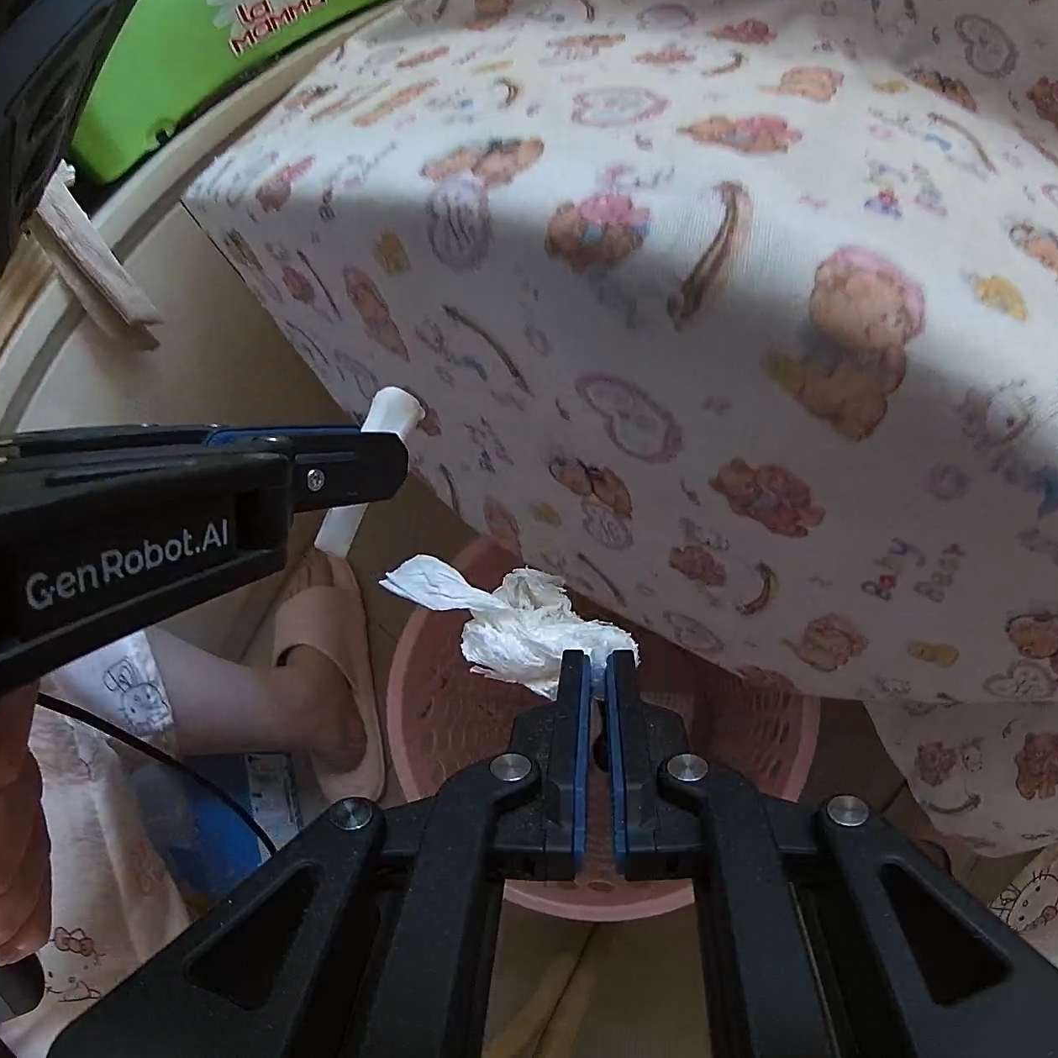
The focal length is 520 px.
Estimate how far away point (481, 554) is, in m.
0.294
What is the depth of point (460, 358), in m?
0.163
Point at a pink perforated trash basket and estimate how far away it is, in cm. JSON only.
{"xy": [450, 718], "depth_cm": 31.9}
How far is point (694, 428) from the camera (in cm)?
12.6
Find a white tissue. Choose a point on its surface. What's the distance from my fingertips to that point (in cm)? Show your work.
Where the fingertips would meet: at (601, 674), depth ≈ 12.9 cm
White tissue: at (524, 623), depth ≈ 14.2 cm
Ahead = object depth - fingertip depth = 14.2 - 12.9 = 1.3 cm
Right of the fingertips ≈ -2.1 cm
Down from the fingertips ≈ -1.1 cm
Straight-line distance = sqrt(ahead^2 + right^2 + down^2) = sqrt(1.3^2 + (-2.1)^2 + (-1.1)^2) = 2.7 cm
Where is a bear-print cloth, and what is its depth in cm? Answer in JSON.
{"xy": [823, 316], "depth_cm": 8.4}
